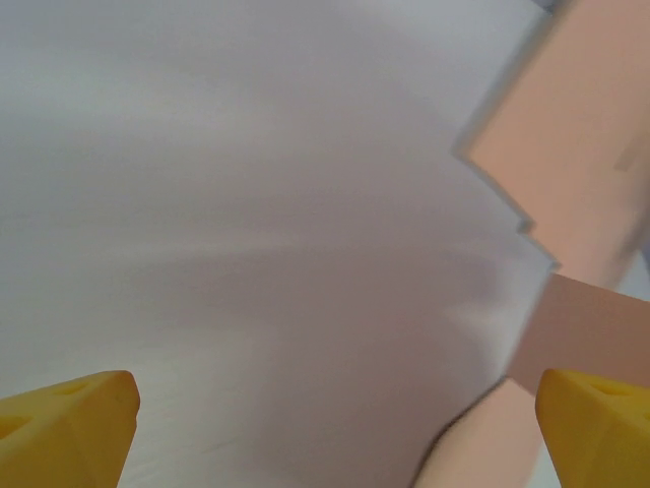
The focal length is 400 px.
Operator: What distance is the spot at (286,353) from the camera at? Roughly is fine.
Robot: The spot at (286,353) sits about 0.20 metres away.
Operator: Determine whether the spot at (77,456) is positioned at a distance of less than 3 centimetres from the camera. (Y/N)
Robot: N
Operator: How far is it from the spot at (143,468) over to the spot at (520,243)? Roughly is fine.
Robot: About 0.37 metres apart.
